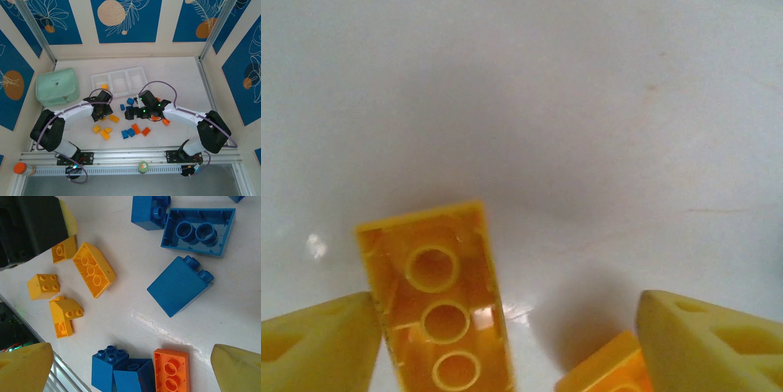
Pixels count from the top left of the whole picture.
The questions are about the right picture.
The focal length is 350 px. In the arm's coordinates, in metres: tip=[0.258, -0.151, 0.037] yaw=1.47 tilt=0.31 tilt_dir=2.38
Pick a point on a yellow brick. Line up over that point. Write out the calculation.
Yellow brick: pixel (439, 308)
Going straight down, the gripper lands at: (507, 305)
Gap right in the image ≈ -0.017 m
Gap up in the image ≈ 0.003 m
Image right, in the arm's axes = (cos(yaw), sin(yaw)) = (cos(1.47), sin(1.47)) = (0.101, 0.995)
Image up, in the arm's axes = (-sin(yaw), cos(yaw)) = (-0.995, 0.101)
Move = gap right · image right + gap up · image up = -0.017 · (0.101, 0.995) + 0.003 · (-0.995, 0.101) = (-0.005, -0.017) m
New position = tip + move = (0.258, -0.151) + (-0.005, -0.017) = (0.253, -0.168) m
Distance to move = √((-0.005)² + (-0.017)²) = 0.018 m
Lined up already (within 0.02 m)? 0.018 < 0.02, so yes
